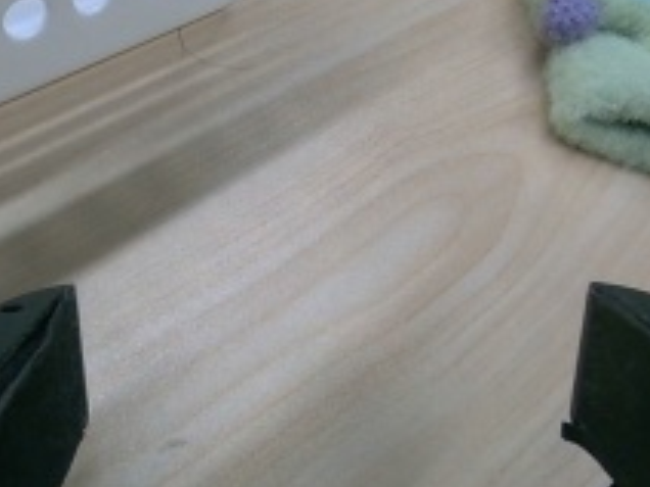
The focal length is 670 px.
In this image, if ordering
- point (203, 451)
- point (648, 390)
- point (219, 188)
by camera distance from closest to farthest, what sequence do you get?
point (648, 390)
point (203, 451)
point (219, 188)

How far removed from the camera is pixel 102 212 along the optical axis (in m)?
0.13

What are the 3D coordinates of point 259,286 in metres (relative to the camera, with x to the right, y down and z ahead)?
(-0.013, 0.009, 0.134)

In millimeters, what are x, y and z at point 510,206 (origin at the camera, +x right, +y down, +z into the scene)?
(44, -9, 163)

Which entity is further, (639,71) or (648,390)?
(639,71)

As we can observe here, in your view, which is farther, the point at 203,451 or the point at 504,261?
the point at 504,261

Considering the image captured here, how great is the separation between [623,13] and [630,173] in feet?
0.14

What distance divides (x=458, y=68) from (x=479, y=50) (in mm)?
12

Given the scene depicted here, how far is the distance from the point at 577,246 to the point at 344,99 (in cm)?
6.6

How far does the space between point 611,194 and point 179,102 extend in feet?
0.36

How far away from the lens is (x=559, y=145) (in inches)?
7.05

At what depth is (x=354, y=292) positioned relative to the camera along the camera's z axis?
0.14 metres

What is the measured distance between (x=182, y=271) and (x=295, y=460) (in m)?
0.04

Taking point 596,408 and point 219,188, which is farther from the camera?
point 219,188

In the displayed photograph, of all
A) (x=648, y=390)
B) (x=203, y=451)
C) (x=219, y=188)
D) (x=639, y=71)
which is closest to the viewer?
(x=648, y=390)

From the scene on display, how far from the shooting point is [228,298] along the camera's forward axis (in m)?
0.13

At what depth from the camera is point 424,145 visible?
166 millimetres

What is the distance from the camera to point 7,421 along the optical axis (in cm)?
6.6

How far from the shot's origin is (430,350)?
136 mm

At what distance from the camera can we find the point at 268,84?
0.16 meters

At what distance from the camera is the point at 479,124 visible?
0.18m

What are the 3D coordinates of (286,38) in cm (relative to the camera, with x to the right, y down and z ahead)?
(-1.0, -5.3, 17.4)

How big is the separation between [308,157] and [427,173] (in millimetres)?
29
